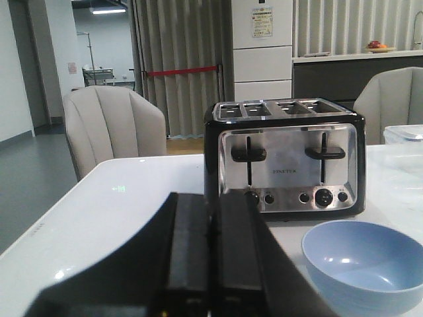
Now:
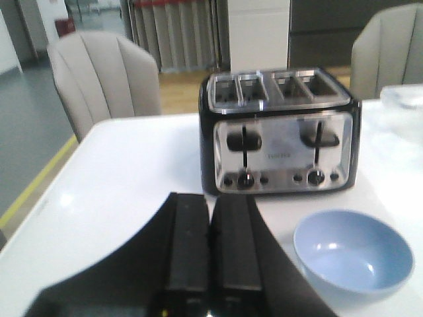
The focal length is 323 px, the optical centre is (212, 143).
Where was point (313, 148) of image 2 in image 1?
[319, 162]
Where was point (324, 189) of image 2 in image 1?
[333, 209]
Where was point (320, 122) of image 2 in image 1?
[325, 133]
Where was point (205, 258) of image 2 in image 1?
on the gripper
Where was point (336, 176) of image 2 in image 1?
[345, 195]
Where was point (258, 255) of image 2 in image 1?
on the gripper
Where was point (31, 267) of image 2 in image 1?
[16, 280]
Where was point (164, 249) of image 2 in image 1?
on the gripper
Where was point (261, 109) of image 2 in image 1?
[265, 119]
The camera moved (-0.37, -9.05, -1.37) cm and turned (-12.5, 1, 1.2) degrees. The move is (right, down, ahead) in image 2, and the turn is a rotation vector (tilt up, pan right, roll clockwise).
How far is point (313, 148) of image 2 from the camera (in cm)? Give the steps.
Match in image 1: (319, 162)
Lens distortion: small
Without the rotation = (319, 162) rotated by (12.5, -1, -1.2) degrees = (314, 89)
Shift in y = 89 - 148 = -59 px
Pixels from centre = 89 - 143 = -54 px
Depth = (focal length * move down - pixels from centre * move ahead) / shift = (323 * (-9.05) - (-54) * (-1.37)) / (-59) = (-2923.15 - 73.98) / (-59) = -2997.13 / (-59) = 50.8 cm
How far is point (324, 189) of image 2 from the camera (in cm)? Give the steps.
Match in image 1: (333, 209)
Lens distortion: small
Without the rotation = (333, 209) rotated by (12.5, -1, -1.2) degrees = (325, 135)
Shift in y = 135 - 189 = -54 px
Pixels from centre = 135 - 143 = -8 px
Depth = (focal length * move down - pixels from centre * move ahead) / shift = (323 * (-9.05) - (-8) * (-1.37)) / (-54) = (-2923.15 - 10.96) / (-54) = -2934.11 / (-54) = 54.3 cm
